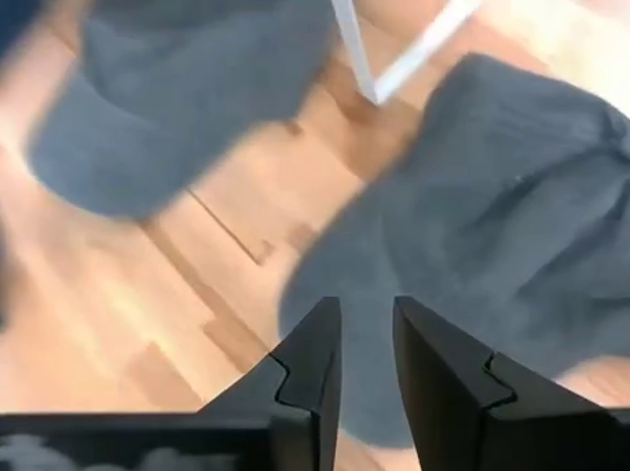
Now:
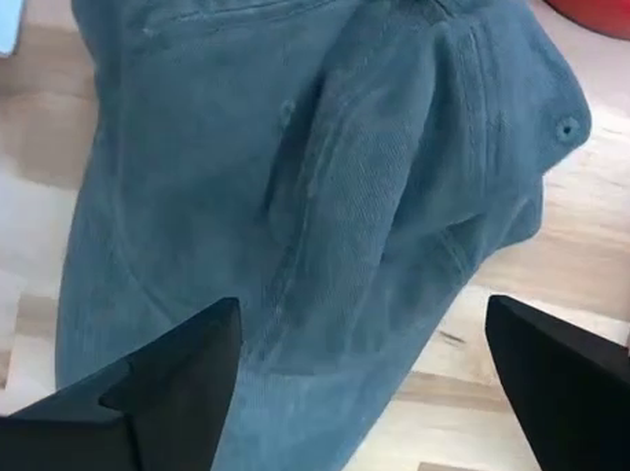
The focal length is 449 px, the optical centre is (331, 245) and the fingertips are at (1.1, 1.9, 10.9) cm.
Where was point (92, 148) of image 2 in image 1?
[390, 165]
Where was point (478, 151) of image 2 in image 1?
[625, 250]
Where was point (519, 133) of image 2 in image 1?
out of view
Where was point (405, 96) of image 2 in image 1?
[591, 200]
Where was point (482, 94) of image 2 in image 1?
out of view
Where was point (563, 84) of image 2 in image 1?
out of view
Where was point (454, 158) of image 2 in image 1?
[606, 248]
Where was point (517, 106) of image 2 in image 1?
out of view
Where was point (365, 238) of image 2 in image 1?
[526, 259]
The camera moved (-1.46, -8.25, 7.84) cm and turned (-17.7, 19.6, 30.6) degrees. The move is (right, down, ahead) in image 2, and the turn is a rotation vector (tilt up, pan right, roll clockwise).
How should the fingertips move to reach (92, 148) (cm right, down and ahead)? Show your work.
Match in image 1: (390, 165)
Lens distortion: small
Corrected for the turn = (390, 165) rotated by (17.7, -19.6, -30.6) degrees = (141, 30)
Shift in y = 30 - 148 = -118 px
Pixels from centre = 30 - 245 = -215 px
Depth = (focal length * move down - pixels from centre * move ahead) / shift = (449 * (-8.25) - (-215) * 7.84) / (-118) = (-3704.25 - (-1685.6)) / (-118) = -2018.65 / (-118) = 17.1 cm
Right of the camera = (x - centre x) * depth / focal length = (92 - 331) * 17.1 / 449 = -9.1 cm
Down from the camera = (y - centre y) * depth / focal length = (148 - 245) * 17.1 / 449 = -3.7 cm
From the fingertips = (right, down, depth) - fingertips = (-9.1, -3.7, 17.1) - (1.1, 1.9, 10.9) = (-10.2, -5.6, 6.2) cm
Would the fingertips close on that exact spot? no
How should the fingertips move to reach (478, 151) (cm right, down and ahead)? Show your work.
Match in image 1: (625, 250)
Lens distortion: small
Corrected for the turn = (625, 250) rotated by (17.7, -19.6, -30.6) degrees = (390, 15)
Shift in y = 15 - 151 = -136 px
Pixels from centre = 15 - 245 = -230 px
Depth = (focal length * move down - pixels from centre * move ahead) / shift = (449 * (-8.25) - (-230) * 7.84) / (-136) = (-3704.25 - (-1803.2)) / (-136) = -1901.05 / (-136) = 14.0 cm
Right of the camera = (x - centre x) * depth / focal length = (478 - 331) * 14.0 / 449 = 4.6 cm
Down from the camera = (y - centre y) * depth / focal length = (151 - 245) * 14.0 / 449 = -2.9 cm
From the fingertips = (right, down, depth) - fingertips = (4.6, -2.9, 14.0) - (1.1, 1.9, 10.9) = (3.5, -4.8, 3.1) cm
Would the fingertips close on that exact spot? no
